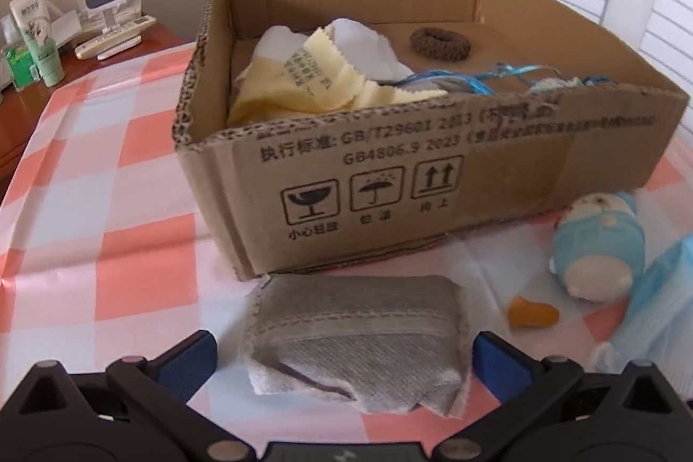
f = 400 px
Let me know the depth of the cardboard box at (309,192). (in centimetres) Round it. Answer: That's 14 centimetres.
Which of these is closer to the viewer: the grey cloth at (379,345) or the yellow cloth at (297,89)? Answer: The grey cloth is closer to the camera.
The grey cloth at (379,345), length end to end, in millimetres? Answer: It's 78 millimetres long.
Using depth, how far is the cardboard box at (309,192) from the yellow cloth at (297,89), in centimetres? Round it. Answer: It's about 8 centimetres.
